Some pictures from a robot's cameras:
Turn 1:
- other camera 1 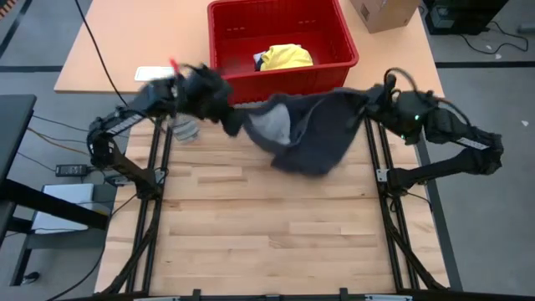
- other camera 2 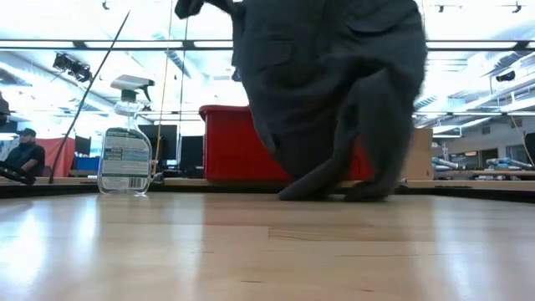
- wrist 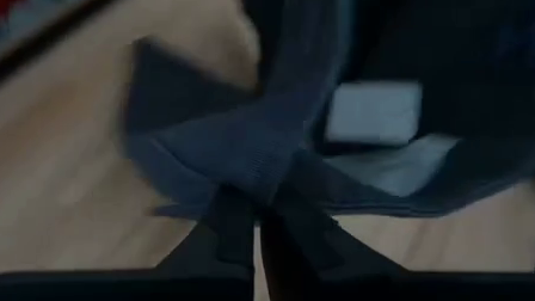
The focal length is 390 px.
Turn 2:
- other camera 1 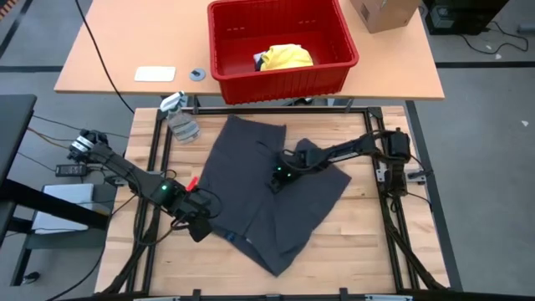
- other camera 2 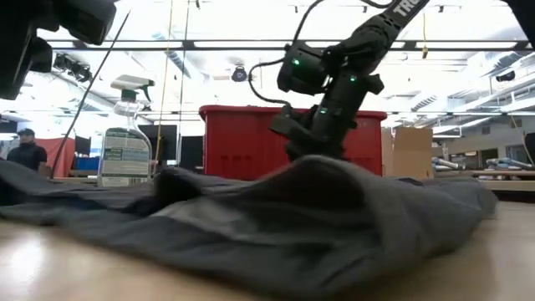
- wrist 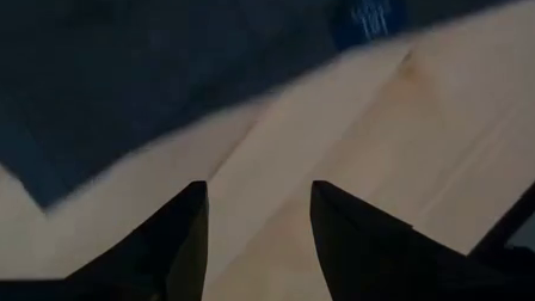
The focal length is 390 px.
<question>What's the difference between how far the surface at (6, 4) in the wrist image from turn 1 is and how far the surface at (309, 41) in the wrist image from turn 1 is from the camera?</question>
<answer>29.6cm</answer>
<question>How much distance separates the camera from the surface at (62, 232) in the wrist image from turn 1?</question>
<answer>39.2cm</answer>
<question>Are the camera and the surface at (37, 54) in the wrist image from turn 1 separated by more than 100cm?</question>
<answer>no</answer>
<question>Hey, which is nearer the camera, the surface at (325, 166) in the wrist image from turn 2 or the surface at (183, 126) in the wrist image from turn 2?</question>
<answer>the surface at (183, 126) in the wrist image from turn 2</answer>
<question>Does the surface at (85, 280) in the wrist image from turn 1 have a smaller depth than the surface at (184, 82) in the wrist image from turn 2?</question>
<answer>yes</answer>
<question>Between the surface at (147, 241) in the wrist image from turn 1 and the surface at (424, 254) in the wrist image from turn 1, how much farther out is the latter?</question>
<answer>15.1cm</answer>
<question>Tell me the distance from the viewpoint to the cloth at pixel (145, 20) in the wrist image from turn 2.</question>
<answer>17.6cm</answer>
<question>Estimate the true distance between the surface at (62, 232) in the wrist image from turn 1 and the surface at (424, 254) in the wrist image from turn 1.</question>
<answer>47.7cm</answer>
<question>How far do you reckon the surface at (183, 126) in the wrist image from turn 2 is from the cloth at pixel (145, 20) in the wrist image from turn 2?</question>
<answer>5.8cm</answer>
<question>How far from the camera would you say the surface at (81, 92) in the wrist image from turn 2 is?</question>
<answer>18.1cm</answer>
